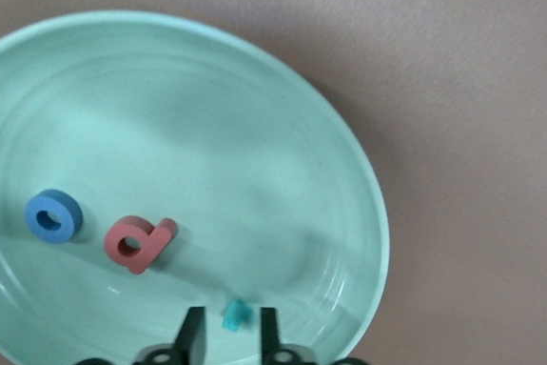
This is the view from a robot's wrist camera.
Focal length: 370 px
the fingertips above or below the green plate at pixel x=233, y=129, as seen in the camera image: below
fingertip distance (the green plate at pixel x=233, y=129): 8.8 centimeters
